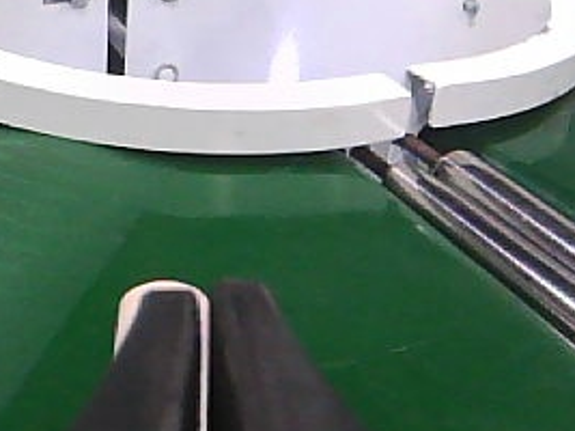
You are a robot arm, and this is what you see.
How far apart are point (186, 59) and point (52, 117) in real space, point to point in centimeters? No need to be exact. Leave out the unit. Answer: 57
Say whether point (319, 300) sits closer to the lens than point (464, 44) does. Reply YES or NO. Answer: YES
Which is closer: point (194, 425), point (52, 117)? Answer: point (194, 425)
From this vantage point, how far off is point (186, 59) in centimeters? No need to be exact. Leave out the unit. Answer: 122
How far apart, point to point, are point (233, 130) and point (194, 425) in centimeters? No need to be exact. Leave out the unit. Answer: 56
